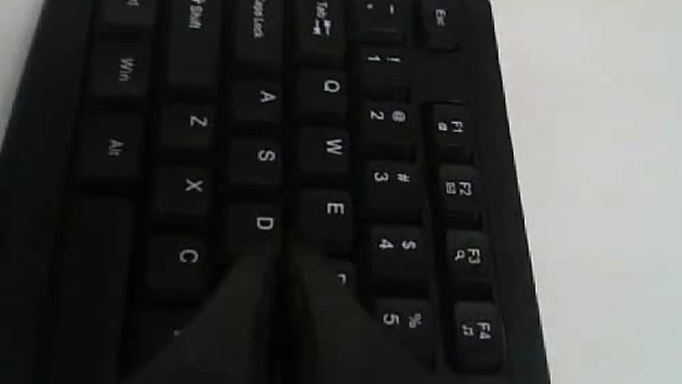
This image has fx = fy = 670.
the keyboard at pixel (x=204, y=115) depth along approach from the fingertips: 3.0 inches.
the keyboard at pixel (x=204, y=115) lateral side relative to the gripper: Left.
